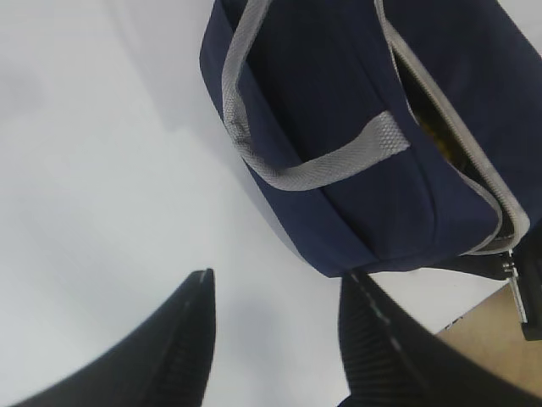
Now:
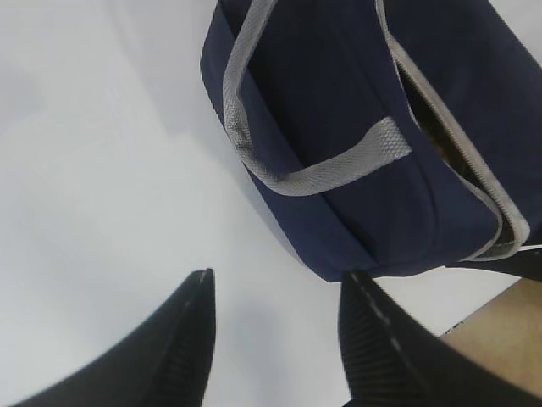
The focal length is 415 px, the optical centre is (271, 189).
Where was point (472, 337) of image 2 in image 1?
[471, 332]
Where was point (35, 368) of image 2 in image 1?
[34, 365]
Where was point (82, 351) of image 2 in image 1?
[81, 348]
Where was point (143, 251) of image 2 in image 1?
[142, 248]
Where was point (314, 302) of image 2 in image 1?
[314, 298]
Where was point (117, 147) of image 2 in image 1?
[115, 142]
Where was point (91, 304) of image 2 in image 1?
[90, 301]
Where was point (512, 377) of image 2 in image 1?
[511, 373]
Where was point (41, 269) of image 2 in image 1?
[38, 266]
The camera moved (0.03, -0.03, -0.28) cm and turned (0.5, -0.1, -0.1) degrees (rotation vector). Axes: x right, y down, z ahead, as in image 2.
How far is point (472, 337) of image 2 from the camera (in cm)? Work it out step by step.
Match in image 1: (471, 332)
Lens distortion: small
Corrected for the turn = (471, 332) rotated by (-0.5, 0.1, 0.1) degrees = (472, 337)
Disparity in x = 472 - 472 = 0 px, too small to triangulate
Depth ≈ 122.4 cm
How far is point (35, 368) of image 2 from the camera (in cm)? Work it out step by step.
Match in image 1: (34, 365)
Lens distortion: small
Corrected for the turn = (34, 365) rotated by (-0.5, 0.1, 0.1) degrees = (34, 369)
Disparity in x = 34 - 35 = -1 px, too small to triangulate
Depth ≈ 34.4 cm
